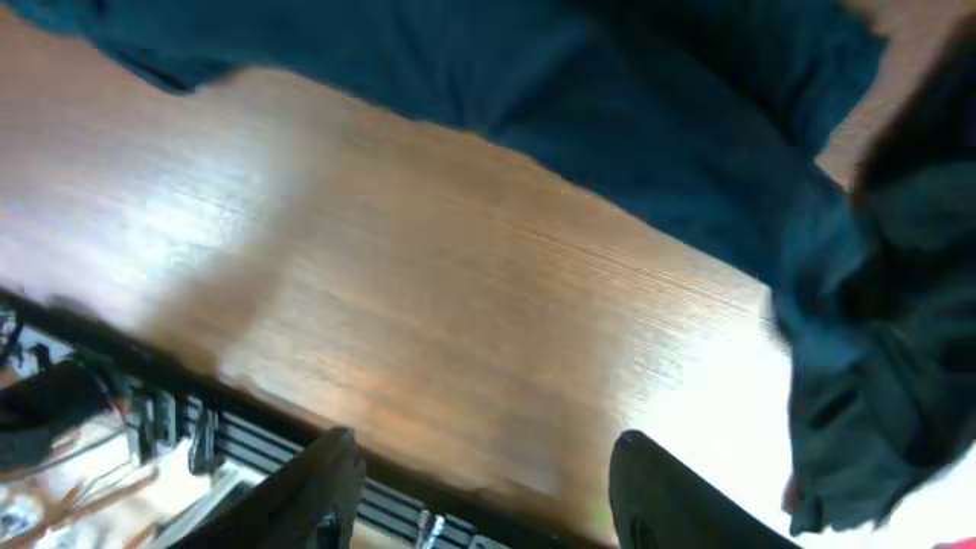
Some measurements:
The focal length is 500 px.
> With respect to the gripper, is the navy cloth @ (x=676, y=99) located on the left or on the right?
Right, as far as I can tell.
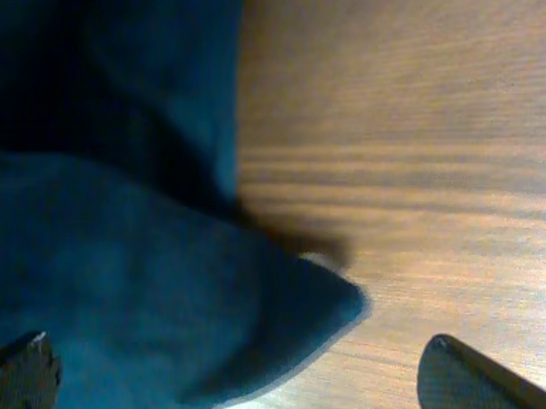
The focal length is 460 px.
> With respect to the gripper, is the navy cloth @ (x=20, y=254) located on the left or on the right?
Left, as far as I can tell.
